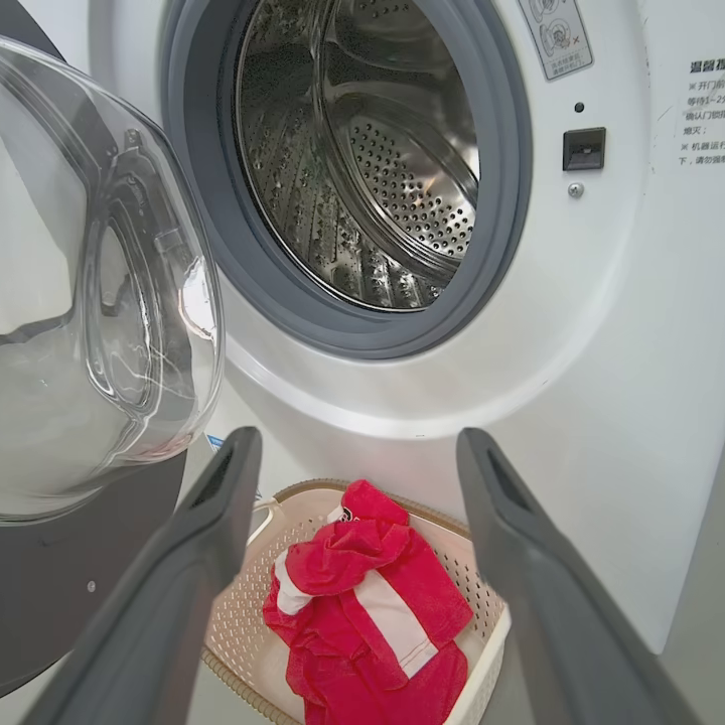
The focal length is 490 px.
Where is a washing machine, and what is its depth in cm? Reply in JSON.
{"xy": [475, 285], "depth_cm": 37.4}
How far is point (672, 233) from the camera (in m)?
0.271
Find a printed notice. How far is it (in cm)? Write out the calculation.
Location: (717, 127)
Opposite edges: (714, 168), (723, 57)
Apparent span = √((723 - 714)² + (168 - 57)²) = 111 px
Physical span ≈ 4.9 cm
Depth = focal length · physical span / apparent span = 490 · 4.9 / 111 = 21.6 cm
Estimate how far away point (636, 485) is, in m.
0.378
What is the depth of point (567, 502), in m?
0.424
